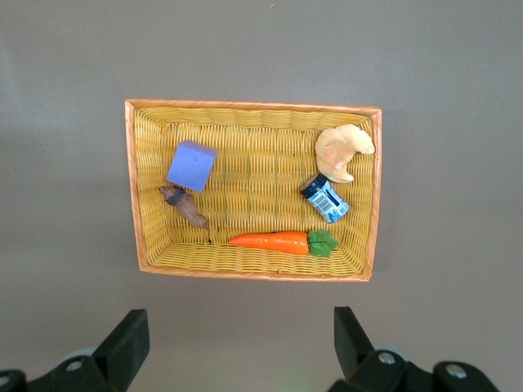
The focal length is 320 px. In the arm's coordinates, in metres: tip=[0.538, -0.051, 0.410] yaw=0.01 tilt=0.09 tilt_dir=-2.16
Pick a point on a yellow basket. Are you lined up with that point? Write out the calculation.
Yellow basket: pixel (245, 107)
Spot straight below the gripper: (266, 187)
Error right in the image ~ -0.029 m
Error up in the image ~ 0.132 m
Image right, in the arm's axes = (cos(yaw), sin(yaw)) = (cos(0.01), sin(0.01)) = (1.000, 0.010)
Image up, in the arm's axes = (-sin(yaw), cos(yaw)) = (-0.010, 1.000)
Move = error right * image right + error up * image up = -0.029 * (1.000, 0.010) + 0.132 * (-0.010, 1.000) = (-0.030, 0.132) m
Goal = tip + move = (0.538, -0.051) + (-0.030, 0.132) = (0.508, 0.081) m
Distance to move = sqrt((-0.030)**2 + 0.132**2) = 0.135 m
Lined up (within 0.02 m)? 0.135 >= 0.02, so no
